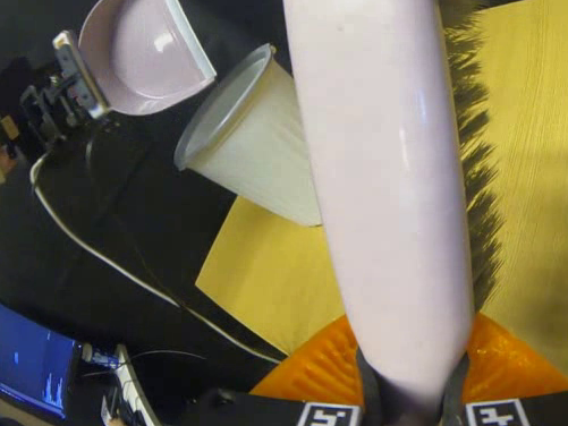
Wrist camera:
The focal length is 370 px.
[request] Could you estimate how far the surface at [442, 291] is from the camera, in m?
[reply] 0.079 metres
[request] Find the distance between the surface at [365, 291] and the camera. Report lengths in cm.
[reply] 8.5 centimetres
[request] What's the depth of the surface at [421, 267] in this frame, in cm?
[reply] 7.7 centimetres
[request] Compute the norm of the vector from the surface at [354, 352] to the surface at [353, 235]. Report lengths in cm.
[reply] 4.4 centimetres
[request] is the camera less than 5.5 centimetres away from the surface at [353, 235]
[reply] no
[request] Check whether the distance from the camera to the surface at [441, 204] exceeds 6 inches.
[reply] no
